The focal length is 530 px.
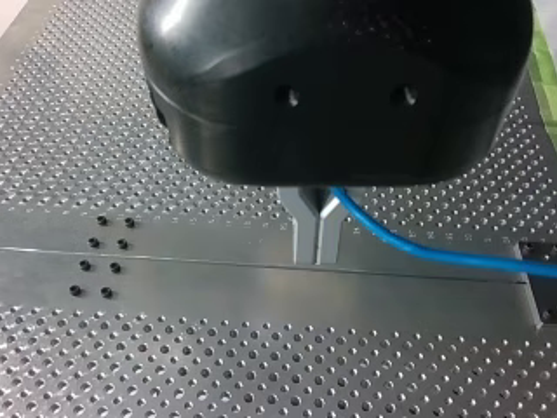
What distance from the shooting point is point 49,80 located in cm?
74.6

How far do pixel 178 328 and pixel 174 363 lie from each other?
3.5 centimetres

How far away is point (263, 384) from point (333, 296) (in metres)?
0.11

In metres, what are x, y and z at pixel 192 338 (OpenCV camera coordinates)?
(-0.079, 0.119, 0.483)

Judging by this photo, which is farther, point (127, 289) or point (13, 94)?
point (13, 94)

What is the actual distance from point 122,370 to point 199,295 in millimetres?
98

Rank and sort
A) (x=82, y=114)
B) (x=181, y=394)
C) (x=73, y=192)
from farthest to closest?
(x=82, y=114)
(x=73, y=192)
(x=181, y=394)

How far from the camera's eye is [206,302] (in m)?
0.51

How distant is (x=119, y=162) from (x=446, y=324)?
41.2 cm

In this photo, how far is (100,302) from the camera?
0.51 m

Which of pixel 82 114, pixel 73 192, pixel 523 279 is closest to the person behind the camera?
pixel 523 279

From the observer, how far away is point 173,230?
1.869 ft

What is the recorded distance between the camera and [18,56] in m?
0.78

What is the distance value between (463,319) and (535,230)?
0.504ft

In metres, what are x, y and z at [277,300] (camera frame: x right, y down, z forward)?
(-0.001, 0.089, 0.513)

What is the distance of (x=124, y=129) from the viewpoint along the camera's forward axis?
680mm

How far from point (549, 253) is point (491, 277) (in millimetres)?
72

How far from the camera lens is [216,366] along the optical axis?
46.5 centimetres

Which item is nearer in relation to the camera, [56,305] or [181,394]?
[181,394]

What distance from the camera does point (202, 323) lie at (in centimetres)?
49.7

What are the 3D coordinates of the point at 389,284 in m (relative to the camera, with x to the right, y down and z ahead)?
(0.111, 0.076, 0.528)

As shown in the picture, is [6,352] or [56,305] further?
[56,305]

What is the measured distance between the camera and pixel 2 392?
44.8 centimetres
